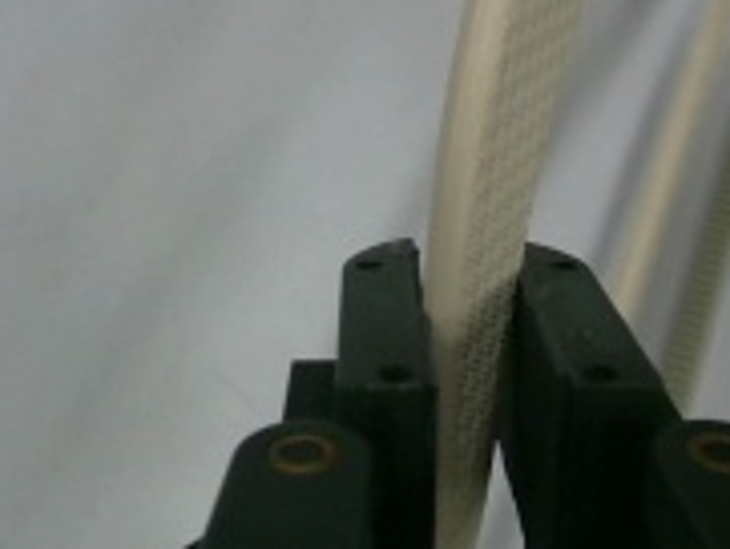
Query: Tell me the distance from the viewpoint to the surface at x=332, y=14. Reply in plain English.
Result: Depth: 18.0 centimeters.
Query: Tell me the distance from the viewpoint to the surface at x=578, y=252. Reply in plain English.
Result: Depth: 18.2 centimeters.
Query: Tell me the distance from the viewpoint to the surface at x=389, y=211. Reply in plain English.
Result: Depth: 17.4 centimeters.
